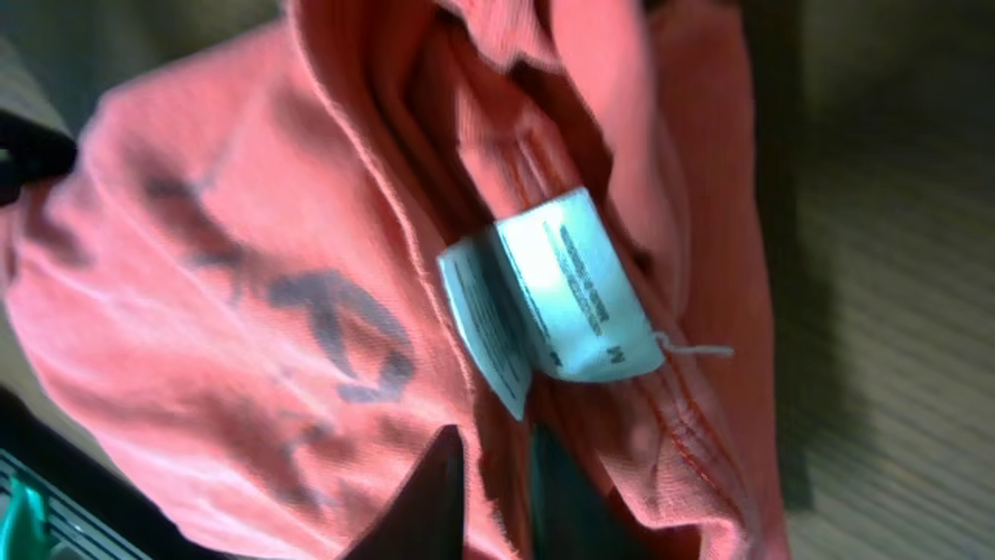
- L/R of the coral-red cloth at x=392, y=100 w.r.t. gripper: left
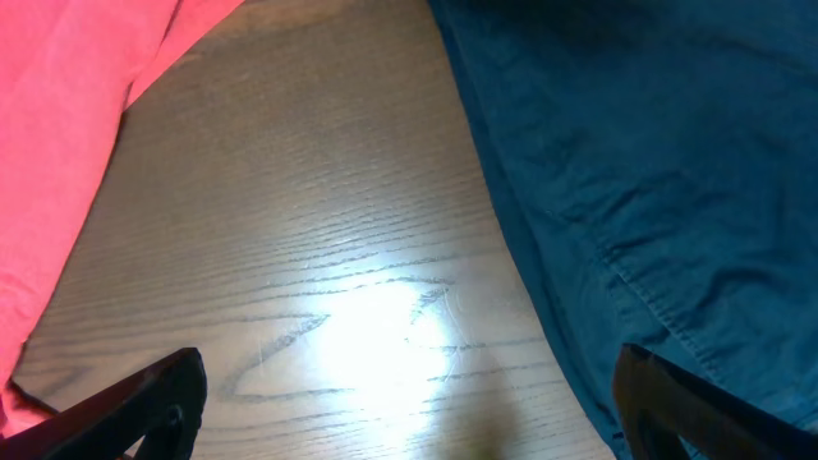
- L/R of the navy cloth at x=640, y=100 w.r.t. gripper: right
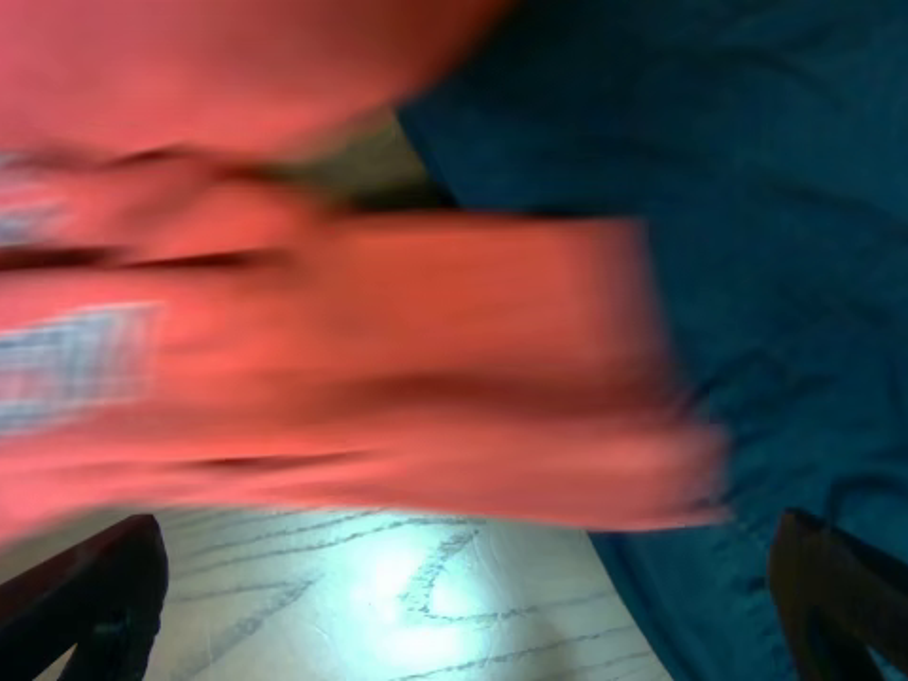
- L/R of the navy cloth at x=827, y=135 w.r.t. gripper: right
